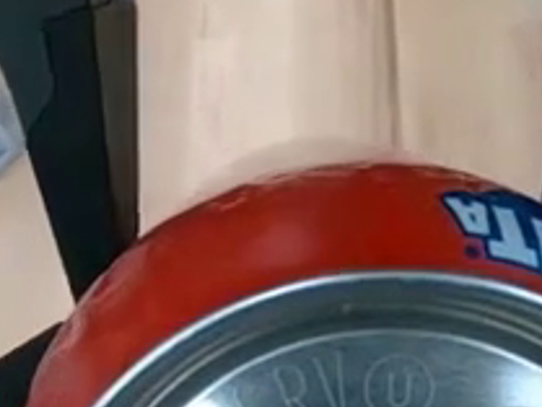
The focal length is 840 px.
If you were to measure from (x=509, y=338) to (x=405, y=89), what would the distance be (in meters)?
0.305

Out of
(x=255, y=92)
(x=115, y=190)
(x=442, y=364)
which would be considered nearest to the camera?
(x=442, y=364)

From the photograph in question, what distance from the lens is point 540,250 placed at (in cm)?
7.1

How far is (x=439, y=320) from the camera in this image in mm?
64

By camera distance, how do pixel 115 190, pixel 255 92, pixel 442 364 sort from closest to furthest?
pixel 442 364 < pixel 115 190 < pixel 255 92

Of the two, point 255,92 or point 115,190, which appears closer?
point 115,190

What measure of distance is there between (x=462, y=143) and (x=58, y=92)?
257 millimetres

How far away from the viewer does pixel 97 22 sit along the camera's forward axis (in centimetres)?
11.1

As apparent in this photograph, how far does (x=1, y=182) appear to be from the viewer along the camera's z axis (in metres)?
0.384

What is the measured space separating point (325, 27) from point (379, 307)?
12.95 inches

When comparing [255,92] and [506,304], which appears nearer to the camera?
[506,304]

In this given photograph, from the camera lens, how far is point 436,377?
0.211ft

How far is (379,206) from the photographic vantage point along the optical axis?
74 millimetres

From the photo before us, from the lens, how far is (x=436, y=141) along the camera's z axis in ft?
1.145

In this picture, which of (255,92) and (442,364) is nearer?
(442,364)

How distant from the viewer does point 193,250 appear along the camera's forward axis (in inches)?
2.94

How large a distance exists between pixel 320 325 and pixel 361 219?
12 millimetres

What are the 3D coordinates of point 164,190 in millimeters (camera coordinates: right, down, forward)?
(-46, -6, 366)

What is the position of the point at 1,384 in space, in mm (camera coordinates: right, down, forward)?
(-27, 18, 84)

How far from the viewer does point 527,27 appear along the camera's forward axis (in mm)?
361

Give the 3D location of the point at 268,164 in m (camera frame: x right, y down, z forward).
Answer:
(-0.001, -0.017, 0.361)

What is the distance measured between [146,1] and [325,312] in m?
0.363
